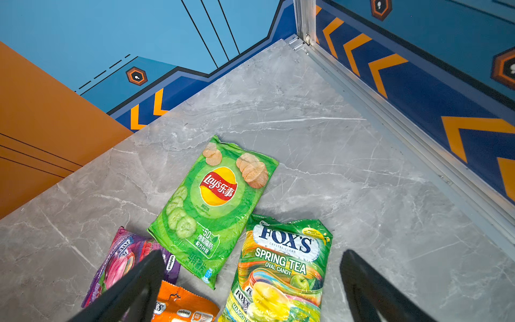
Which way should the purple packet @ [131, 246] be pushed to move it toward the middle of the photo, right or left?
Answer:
right
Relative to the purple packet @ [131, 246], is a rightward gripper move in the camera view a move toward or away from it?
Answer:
away from
